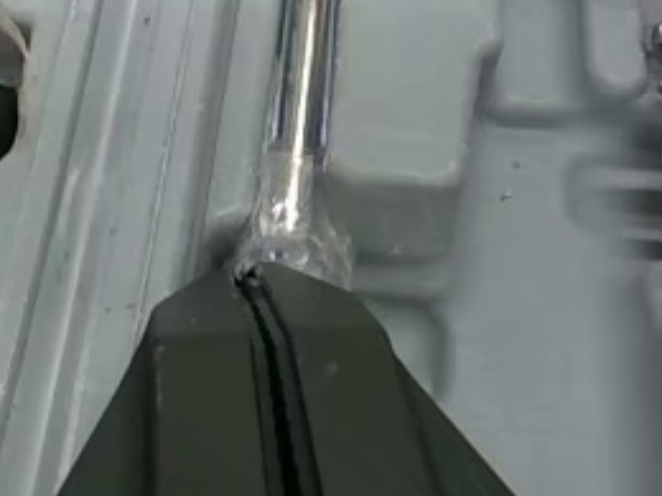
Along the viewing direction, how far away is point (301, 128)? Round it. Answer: 11 centimetres.
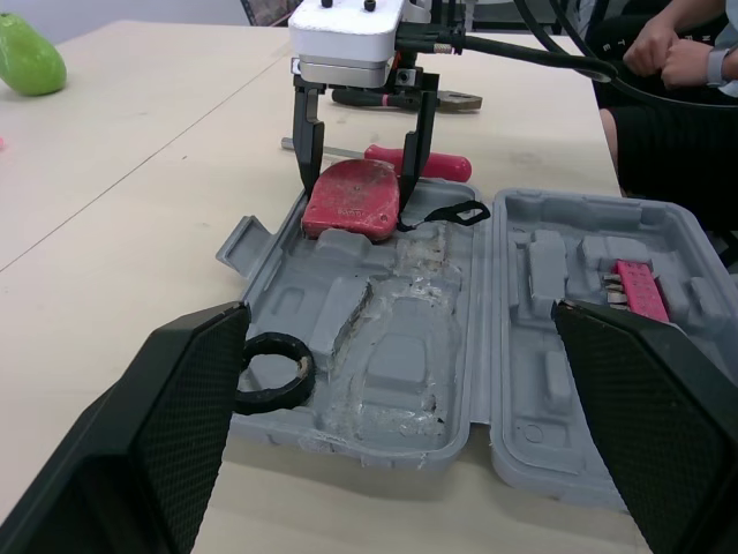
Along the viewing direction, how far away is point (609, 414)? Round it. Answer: 8 centimetres.
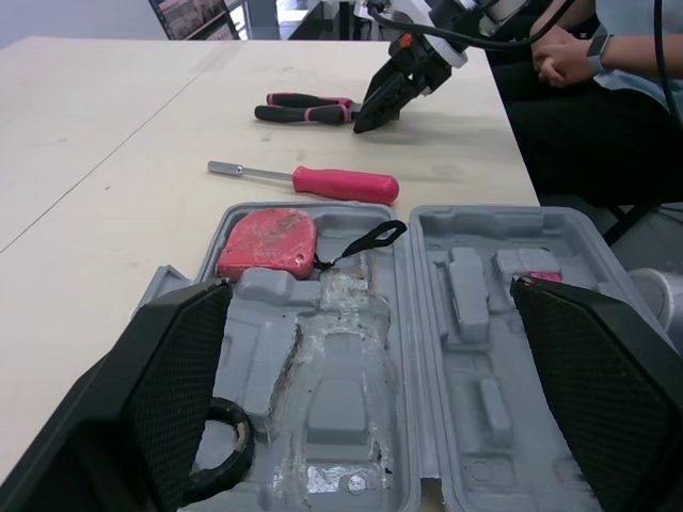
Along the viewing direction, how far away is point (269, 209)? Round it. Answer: 29 centimetres.
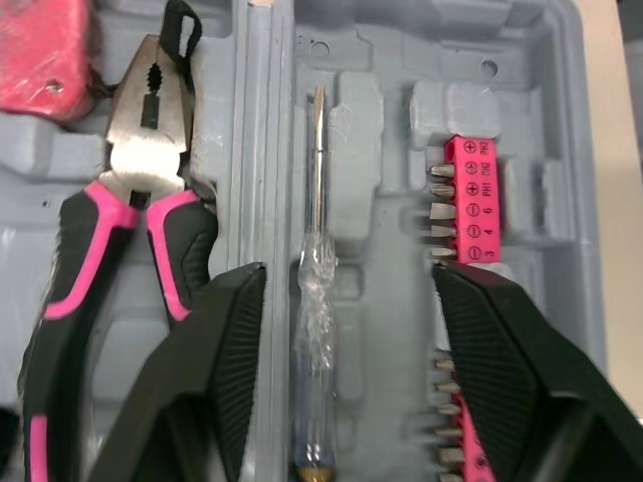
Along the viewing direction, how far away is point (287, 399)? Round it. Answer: 12 centimetres.
